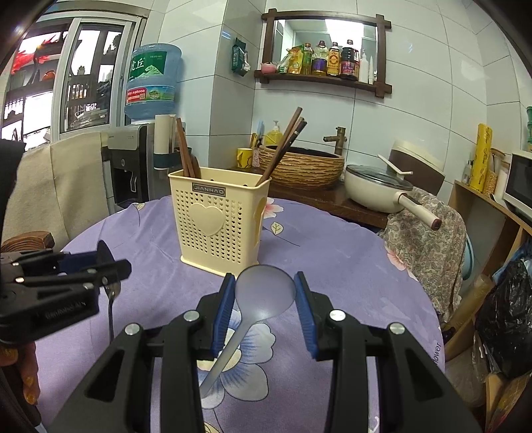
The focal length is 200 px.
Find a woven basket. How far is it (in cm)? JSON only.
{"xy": [306, 167], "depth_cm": 71.9}
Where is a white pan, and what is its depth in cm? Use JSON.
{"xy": [379, 190], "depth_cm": 59.4}
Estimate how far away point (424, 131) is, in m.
0.767
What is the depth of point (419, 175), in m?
0.683
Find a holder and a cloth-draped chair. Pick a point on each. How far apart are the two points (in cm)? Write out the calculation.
Holder: at (217, 217), depth ≈ 27.1 cm
Cloth-draped chair: at (429, 240), depth ≈ 55.9 cm
Difference in the image plane ≈ 65.6 cm
Depth difference = 55.9 − 27.1 = 28.8 cm
Distance = √(difference in the image plane² + depth difference²) = √(65.6² + 28.8²) = 71.6 cm
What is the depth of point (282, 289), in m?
0.123
